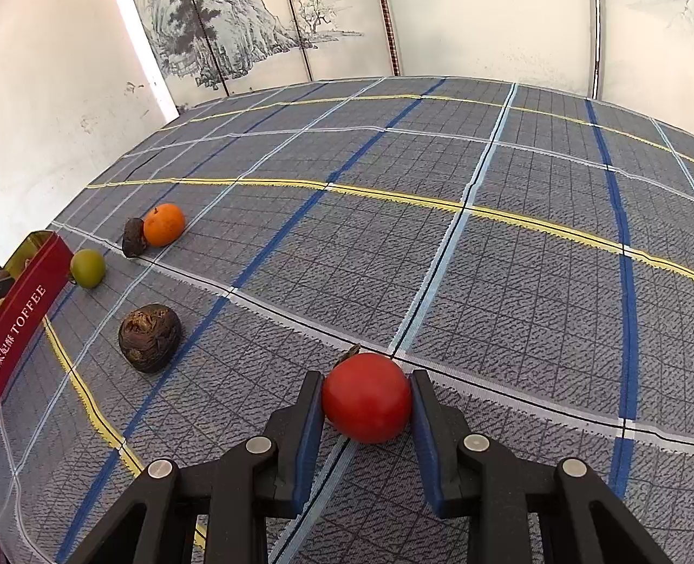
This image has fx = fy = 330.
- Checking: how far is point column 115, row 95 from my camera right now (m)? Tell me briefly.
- Point column 115, row 95 appears at a camera distance of 1.261 m.
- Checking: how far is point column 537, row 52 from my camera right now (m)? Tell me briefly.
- The camera sees point column 537, row 52 at a depth of 0.511 m.
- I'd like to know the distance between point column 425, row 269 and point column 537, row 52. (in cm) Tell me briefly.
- Taking depth into account, point column 425, row 269 and point column 537, row 52 are 70.8 cm apart.
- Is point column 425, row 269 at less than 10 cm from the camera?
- Nope.
